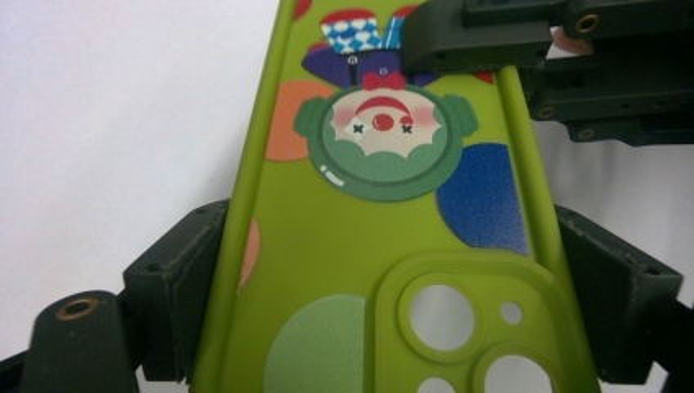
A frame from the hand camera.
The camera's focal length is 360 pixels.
Pixel x=527, y=349 and pixel x=17, y=146: distance, in cm? A rough figure will do. -> Approximately 28 cm
Pixel x=648, y=103 and pixel x=112, y=151: distance, in cm? A rough figure will do. -> Approximately 25 cm
Pixel x=657, y=27 and pixel x=424, y=143: distance, in cm? A rough figure will do. -> Approximately 6 cm
Report the depth value at pixel x=321, y=190. (Unit: cm) A rough figure will do. -> Approximately 8 cm
